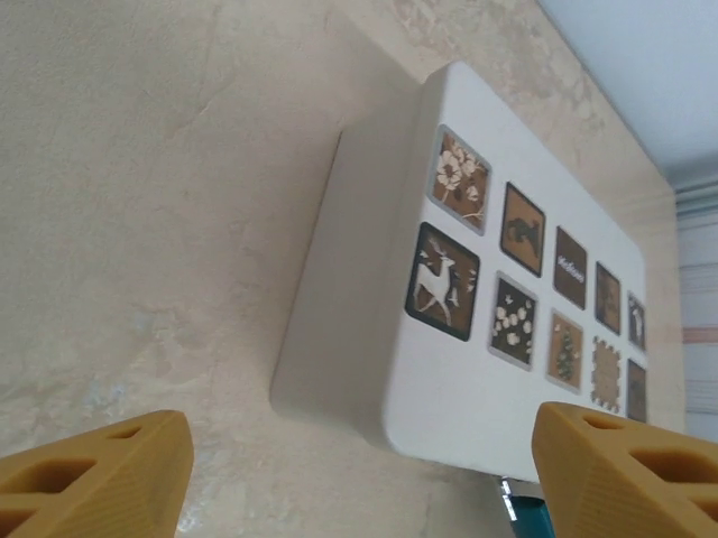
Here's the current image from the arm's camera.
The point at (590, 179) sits 50.6 cm from the camera.
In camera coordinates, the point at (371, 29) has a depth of 29.8 cm.
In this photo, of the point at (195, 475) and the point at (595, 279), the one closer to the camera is the point at (195, 475).
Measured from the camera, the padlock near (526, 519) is 23.6 cm away.
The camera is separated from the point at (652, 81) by 63.9 cm.
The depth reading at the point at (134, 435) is 7.9 cm.
